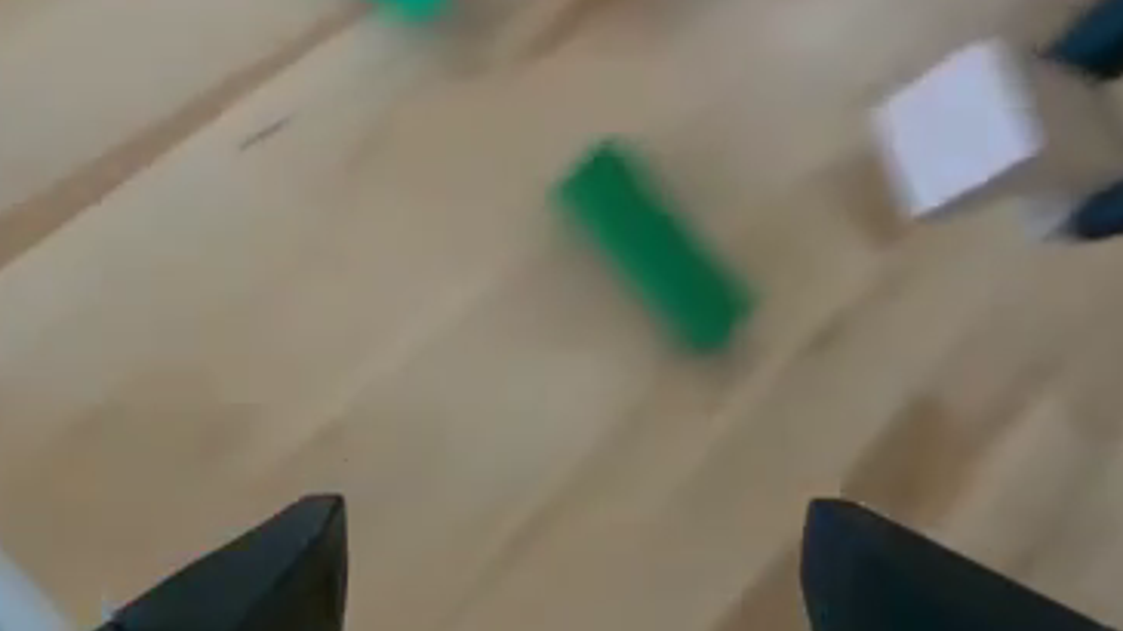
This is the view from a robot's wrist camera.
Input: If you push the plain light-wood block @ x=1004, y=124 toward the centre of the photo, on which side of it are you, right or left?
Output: Right
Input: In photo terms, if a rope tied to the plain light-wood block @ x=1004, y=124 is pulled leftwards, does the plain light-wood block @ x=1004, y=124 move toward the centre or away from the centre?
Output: Toward the centre
